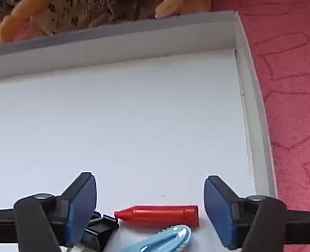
What's the range from the camera to pixel (27, 237)? Reply in plain English. -> Roughly 7.3 centimeters.
checking depth order, pixel (219, 2) or pixel (175, 181) nearer the camera? Reply in plain English. -> Should be pixel (175, 181).
So how far is pixel (175, 181) from pixel (219, 2)? Reply in plain English. -> That's roughly 19.7 centimeters.
I need the actual distance from pixel (121, 188) to pixel (308, 141), not the on-screen one. Reply in plain English. -> Just about 11.8 centimeters.
